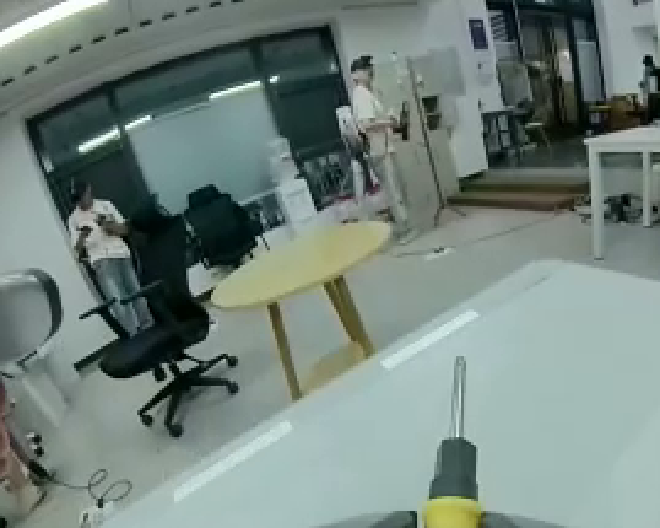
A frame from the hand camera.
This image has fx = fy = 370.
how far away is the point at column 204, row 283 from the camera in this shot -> 409.2 centimeters.
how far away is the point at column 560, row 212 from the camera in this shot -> 303.5 centimeters.
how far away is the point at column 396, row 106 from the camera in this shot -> 422.5 centimeters.
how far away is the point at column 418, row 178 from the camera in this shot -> 428.2 centimeters.
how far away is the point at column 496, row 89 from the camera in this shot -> 510.1 centimeters.
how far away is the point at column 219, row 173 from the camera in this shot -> 464.0 centimeters.
